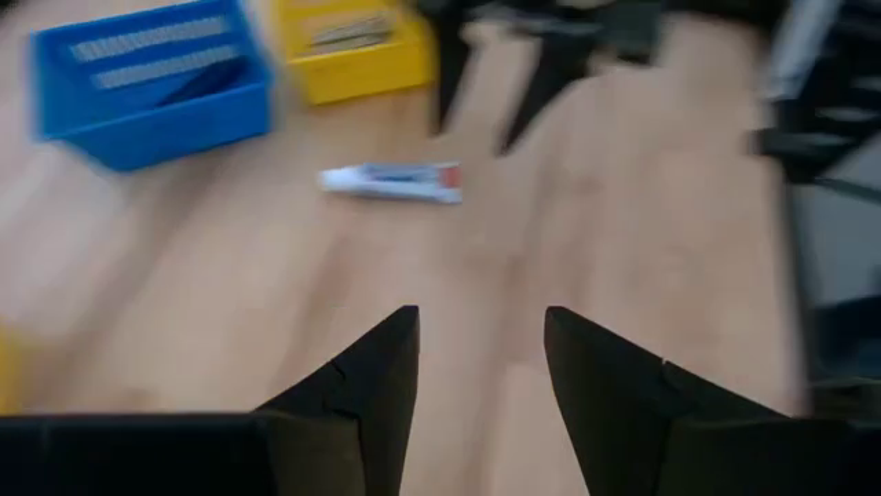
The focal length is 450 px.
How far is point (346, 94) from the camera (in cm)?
38.1
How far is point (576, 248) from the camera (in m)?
0.337
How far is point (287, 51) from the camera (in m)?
0.364
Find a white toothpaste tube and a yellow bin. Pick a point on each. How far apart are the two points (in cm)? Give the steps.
White toothpaste tube: pixel (408, 181), depth ≈ 33.8 cm
Yellow bin: pixel (337, 75), depth ≈ 35.7 cm
Gap in the image plane ≈ 10.6 cm
Depth gap = 35.7 − 33.8 = 1.9 cm
Straight-line distance = √(gap in the image plane² + depth gap²) = √(10.6² + 1.9²) = 10.8 cm
